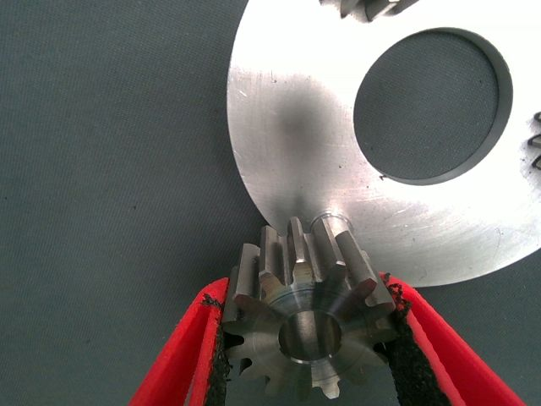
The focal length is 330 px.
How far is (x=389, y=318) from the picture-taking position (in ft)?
0.258

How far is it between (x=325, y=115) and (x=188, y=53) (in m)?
0.052

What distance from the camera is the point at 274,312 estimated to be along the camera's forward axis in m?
0.077

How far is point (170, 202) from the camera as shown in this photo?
5.25 inches

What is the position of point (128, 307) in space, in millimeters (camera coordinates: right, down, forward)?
(-70, 52, 153)

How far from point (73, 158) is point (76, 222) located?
0.029 metres

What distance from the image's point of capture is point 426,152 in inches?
4.64

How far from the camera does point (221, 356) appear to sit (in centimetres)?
7.4

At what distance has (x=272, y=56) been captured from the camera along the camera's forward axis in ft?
0.341

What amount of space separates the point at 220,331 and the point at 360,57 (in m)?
0.091

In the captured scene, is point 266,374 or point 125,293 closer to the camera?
point 266,374

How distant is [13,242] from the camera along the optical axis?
14.4cm

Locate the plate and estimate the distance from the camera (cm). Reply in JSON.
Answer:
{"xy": [287, 127], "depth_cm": 11.2}

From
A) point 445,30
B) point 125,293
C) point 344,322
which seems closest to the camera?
point 344,322

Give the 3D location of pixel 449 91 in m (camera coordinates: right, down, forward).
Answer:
(0.059, -0.036, 0.110)

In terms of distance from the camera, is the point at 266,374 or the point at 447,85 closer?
the point at 266,374

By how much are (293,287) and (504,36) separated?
0.098 meters

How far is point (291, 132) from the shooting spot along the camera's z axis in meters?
0.113
